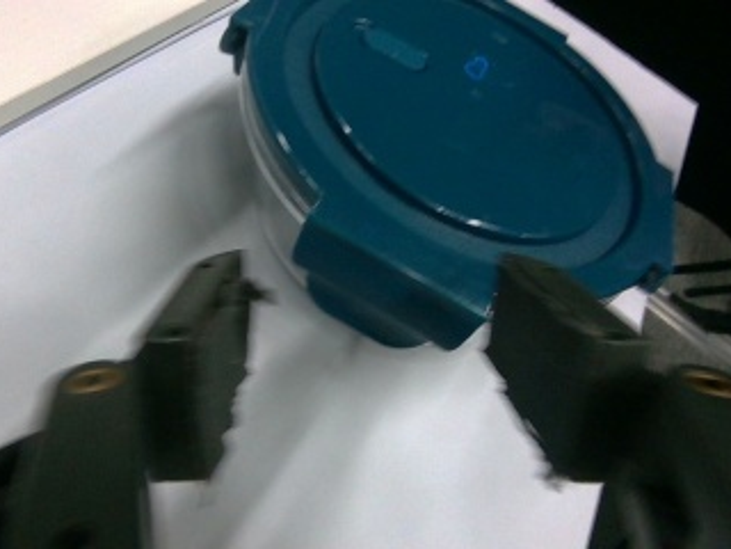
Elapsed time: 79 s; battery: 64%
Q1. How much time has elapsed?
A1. 79 seconds

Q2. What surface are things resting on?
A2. A smooth white surface

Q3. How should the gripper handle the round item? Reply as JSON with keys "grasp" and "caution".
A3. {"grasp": "Hold it gently but firmly by the sides and keep it level", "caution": "Avoid prying the lid's clips open"}

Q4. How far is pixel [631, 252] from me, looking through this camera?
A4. 14.4 centimetres, roughly.

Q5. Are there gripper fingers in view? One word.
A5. Yes

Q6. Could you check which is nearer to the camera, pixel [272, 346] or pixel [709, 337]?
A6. Pixel [272, 346] is closest.

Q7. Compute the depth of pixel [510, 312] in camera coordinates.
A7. The camera is 9.1 centimetres from pixel [510, 312].

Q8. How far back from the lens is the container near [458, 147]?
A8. It's 13.4 centimetres away.

